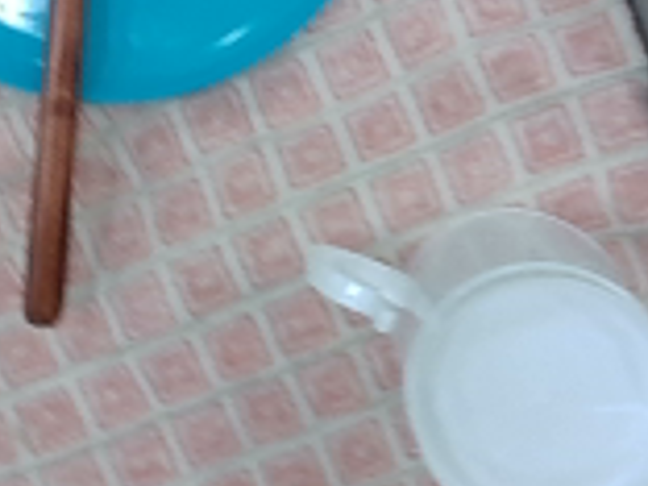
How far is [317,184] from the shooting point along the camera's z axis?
37.7cm

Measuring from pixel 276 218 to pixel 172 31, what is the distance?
6.3 cm

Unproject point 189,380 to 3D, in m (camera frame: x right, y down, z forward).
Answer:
(-0.042, 0.043, 0.395)

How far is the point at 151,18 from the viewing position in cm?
37.0

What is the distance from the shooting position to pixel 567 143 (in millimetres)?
368

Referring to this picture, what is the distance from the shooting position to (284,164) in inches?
14.93

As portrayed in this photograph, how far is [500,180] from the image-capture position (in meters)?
0.375

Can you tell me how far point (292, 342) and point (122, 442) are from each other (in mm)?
65

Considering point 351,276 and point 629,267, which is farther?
point 629,267

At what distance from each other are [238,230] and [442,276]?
0.237 ft

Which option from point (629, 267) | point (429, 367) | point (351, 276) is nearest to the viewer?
point (429, 367)

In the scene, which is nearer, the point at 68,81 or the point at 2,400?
the point at 68,81

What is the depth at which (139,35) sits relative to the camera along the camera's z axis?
1.218ft

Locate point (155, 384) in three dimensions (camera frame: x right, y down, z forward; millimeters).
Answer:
(-53, 44, 396)

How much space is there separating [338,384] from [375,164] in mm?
68

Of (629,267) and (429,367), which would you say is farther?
(629,267)

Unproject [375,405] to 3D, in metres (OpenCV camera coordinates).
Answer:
(0.016, 0.049, 0.387)

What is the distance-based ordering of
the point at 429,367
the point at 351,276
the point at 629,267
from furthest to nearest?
the point at 629,267
the point at 351,276
the point at 429,367

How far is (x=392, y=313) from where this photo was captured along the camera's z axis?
33.0cm

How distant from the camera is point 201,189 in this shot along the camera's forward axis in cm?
38.4

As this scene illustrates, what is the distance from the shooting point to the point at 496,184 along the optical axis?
0.375 metres

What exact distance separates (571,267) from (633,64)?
3.26 inches

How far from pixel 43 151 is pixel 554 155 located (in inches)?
5.85
